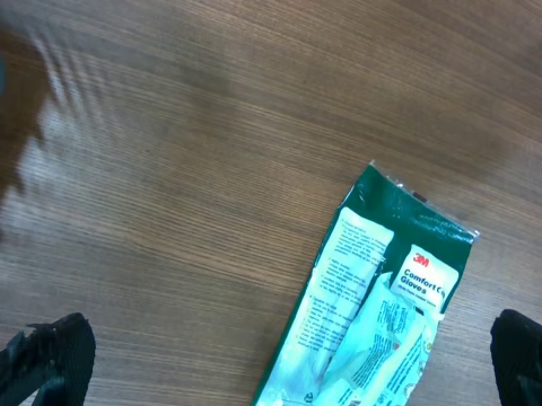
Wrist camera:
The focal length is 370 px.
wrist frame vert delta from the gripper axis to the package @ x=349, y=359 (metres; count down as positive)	0.162
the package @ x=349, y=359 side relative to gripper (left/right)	right
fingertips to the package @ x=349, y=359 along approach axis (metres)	0.132
